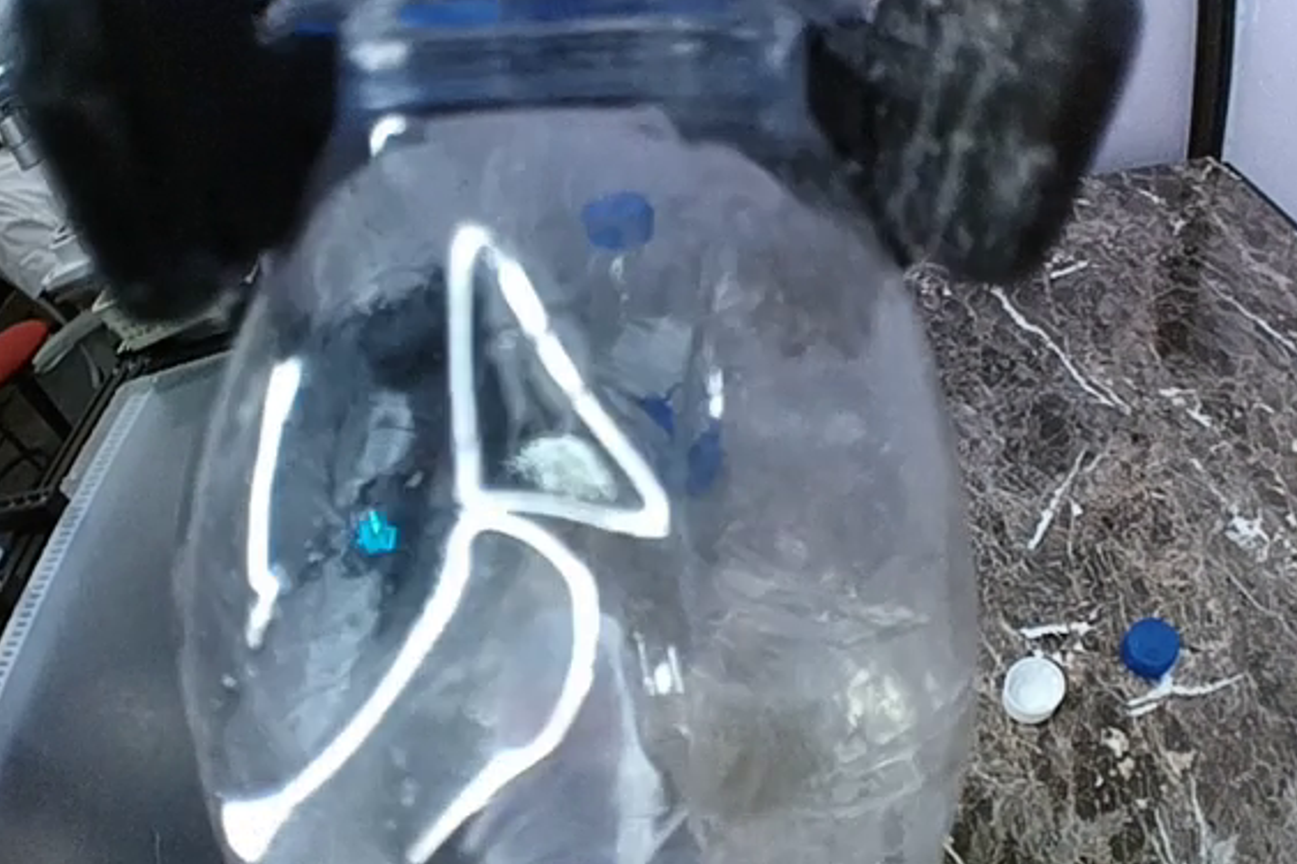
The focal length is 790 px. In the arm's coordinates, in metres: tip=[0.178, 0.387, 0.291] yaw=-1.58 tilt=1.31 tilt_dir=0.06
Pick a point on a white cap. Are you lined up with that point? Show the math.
White cap: at (1033, 696)
Where the gripper would land if it went straight down: below the picture
Offset right in the picture ≈ 0.159 m
Offset up in the picture ≈ 0.107 m
Picture right, in the arm's axes = (cos(yaw), sin(yaw)) = (cos(-1.58), sin(-1.58)) = (-0.009, -1.000)
Picture up, in the arm's axes = (-sin(yaw), cos(yaw)) = (1.000, -0.009)
Move = offset right × picture right + offset up × picture up = 0.159 × (-0.009, -1.000) + 0.107 × (1.000, -0.009) = (0.106, -0.160) m
Target = tip + move = (0.178, 0.387) + (0.106, -0.160) = (0.284, 0.227) m
Distance to move = √(0.106² + (-0.160)²) = 0.192 m
Lined up (within 0.02 m)? 0.192 ≥ 0.02, so no
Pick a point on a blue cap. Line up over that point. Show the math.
Blue cap: at (1150, 643)
Where the gripper would land if it went straight down: below the picture
Offset right in the picture ≈ 0.231 m
Offset up in the picture ≈ 0.115 m
Picture right, in the arm's axes = (cos(yaw), sin(yaw)) = (cos(-1.58), sin(-1.58)) = (-0.009, -1.000)
Picture up, in the arm's axes = (-sin(yaw), cos(yaw)) = (1.000, -0.009)
Move = offset right × picture right + offset up × picture up = 0.231 × (-0.009, -1.000) + 0.115 × (1.000, -0.009) = (0.113, -0.232) m
Target = tip + move = (0.178, 0.387) + (0.113, -0.232) = (0.291, 0.155) m
Distance to move = √(0.113² + (-0.232)²) = 0.258 m
Lined up before moving (within 0.02 m)? 0.258 ≥ 0.02, so no
